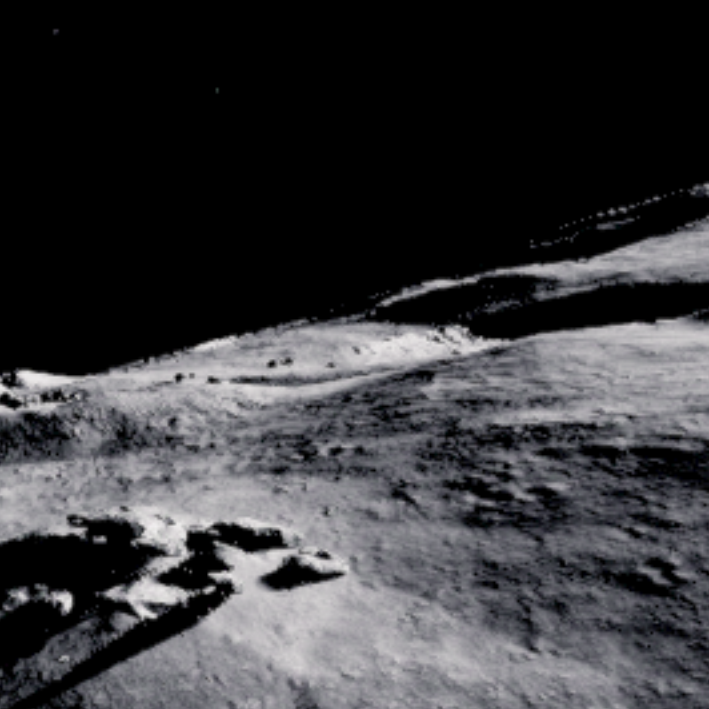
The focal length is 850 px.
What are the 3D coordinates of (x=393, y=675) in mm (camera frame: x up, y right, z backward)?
(-4271, 456, -11263)

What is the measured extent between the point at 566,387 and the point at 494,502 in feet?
35.3

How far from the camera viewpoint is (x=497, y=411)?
25.9 m

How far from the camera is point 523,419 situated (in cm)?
2441

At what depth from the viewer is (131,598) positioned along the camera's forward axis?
37.8 feet

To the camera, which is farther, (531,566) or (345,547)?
(345,547)

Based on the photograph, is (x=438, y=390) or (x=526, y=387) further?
(x=438, y=390)

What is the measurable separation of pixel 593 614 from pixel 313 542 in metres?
6.26

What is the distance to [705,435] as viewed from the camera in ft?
63.9

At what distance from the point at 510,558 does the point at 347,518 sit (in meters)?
4.54

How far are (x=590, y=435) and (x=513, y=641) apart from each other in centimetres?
987

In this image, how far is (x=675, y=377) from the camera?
1039 inches

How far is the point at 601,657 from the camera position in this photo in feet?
37.4

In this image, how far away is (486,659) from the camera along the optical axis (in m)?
11.6

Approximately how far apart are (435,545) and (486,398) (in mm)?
12546

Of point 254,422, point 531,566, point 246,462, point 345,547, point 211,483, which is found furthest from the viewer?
point 254,422

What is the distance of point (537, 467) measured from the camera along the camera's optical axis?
1941 cm

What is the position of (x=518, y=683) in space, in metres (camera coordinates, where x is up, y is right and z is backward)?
(-4.13, 1.95, -10.89)

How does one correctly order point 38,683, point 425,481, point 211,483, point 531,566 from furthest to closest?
point 211,483
point 425,481
point 531,566
point 38,683

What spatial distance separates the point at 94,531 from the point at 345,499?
20.9 ft

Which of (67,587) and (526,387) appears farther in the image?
(526,387)

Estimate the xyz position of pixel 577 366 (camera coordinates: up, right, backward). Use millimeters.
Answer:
(-601, 7224, -30943)

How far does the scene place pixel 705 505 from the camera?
15535 millimetres
